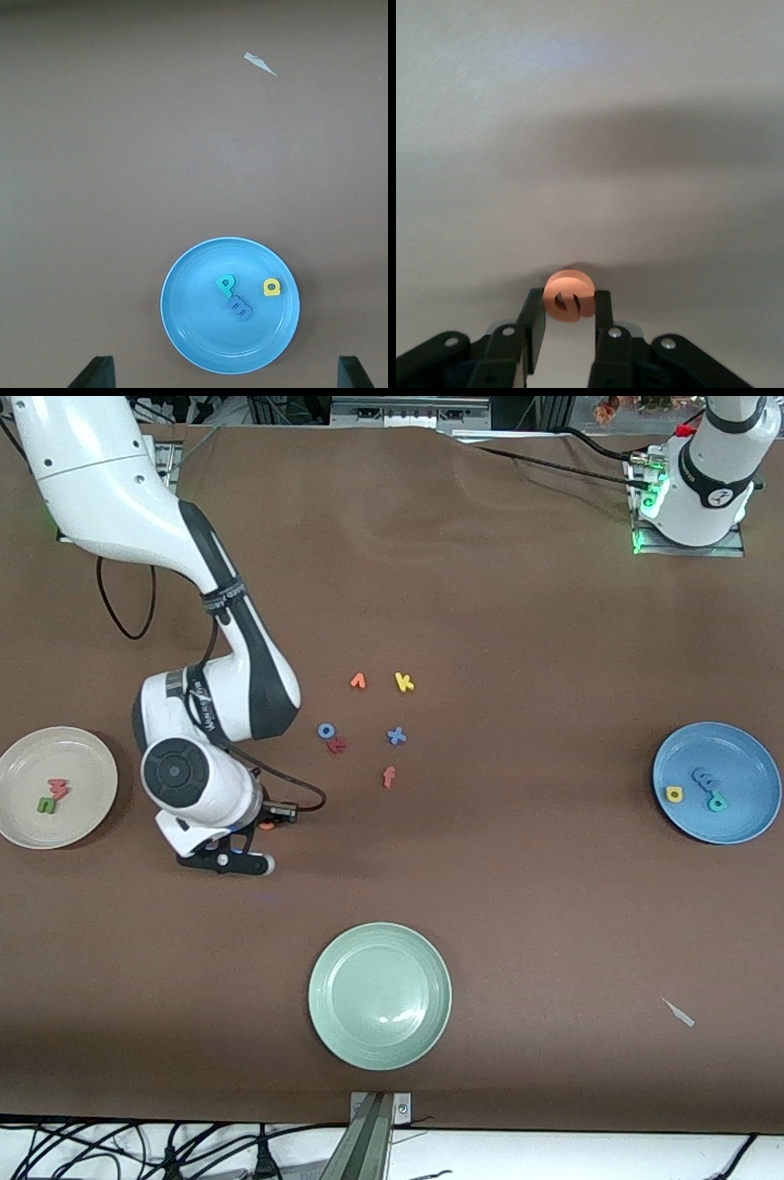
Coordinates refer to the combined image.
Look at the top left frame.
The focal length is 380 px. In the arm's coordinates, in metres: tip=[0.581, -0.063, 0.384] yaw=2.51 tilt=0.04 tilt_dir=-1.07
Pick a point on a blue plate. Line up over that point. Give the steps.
Blue plate: pixel (192, 327)
Where the gripper would land: (255, 247)
Gap right in the picture ≈ -0.093 m
Gap up in the picture ≈ -0.118 m
Picture right, in the arm's axes = (cos(yaw), sin(yaw)) = (cos(2.51), sin(2.51)) = (-0.807, 0.590)
Picture up, in the arm's axes = (-sin(yaw), cos(yaw)) = (-0.590, -0.807)
Move = gap right · picture right + gap up · picture up = -0.093 · (-0.807, 0.590) + (-0.118) · (-0.590, -0.807) = (0.145, 0.040) m
Goal = tip + move = (0.581, -0.063) + (0.145, 0.040) = (0.726, -0.023) m
Distance to move = √(0.145² + 0.040²) = 0.150 m
Already lined up (within 0.02 m)? 0.150 ≥ 0.02, so no
